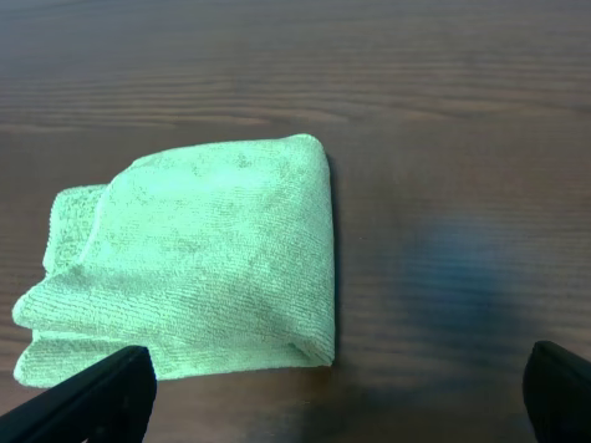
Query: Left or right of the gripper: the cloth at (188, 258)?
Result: Left.
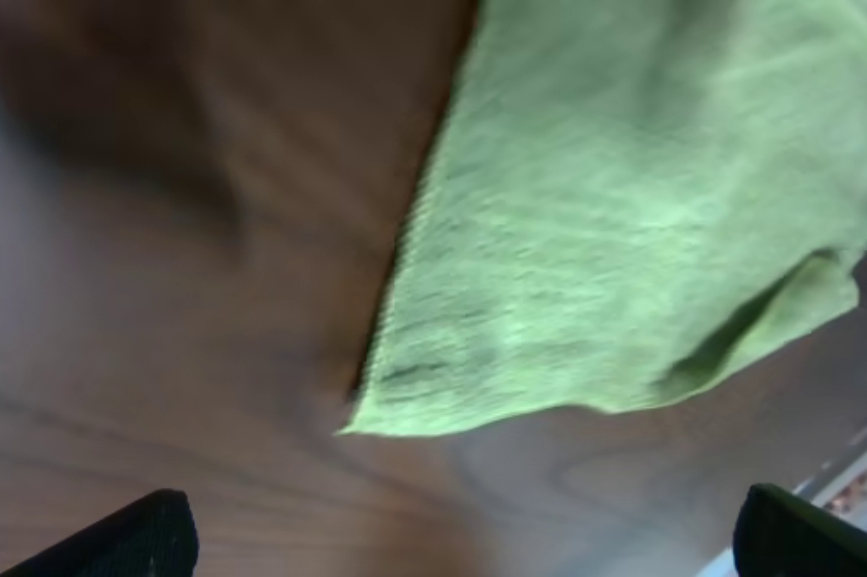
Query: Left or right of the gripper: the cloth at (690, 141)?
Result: Right.
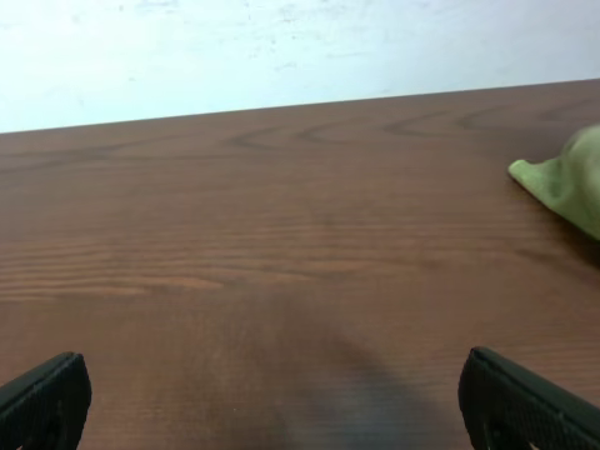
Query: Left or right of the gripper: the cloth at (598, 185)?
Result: Right.
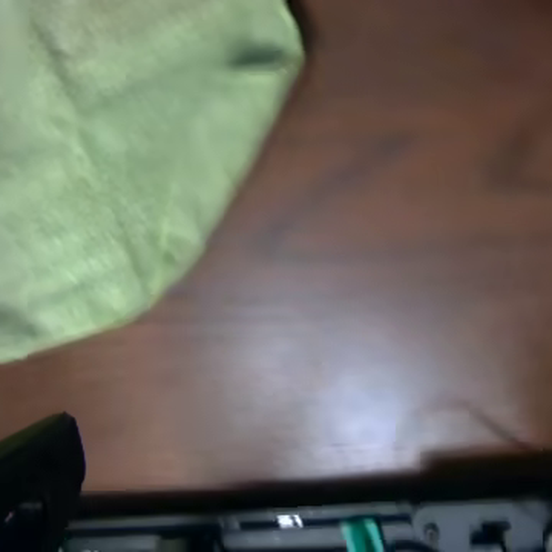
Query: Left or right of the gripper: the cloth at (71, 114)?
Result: Left.
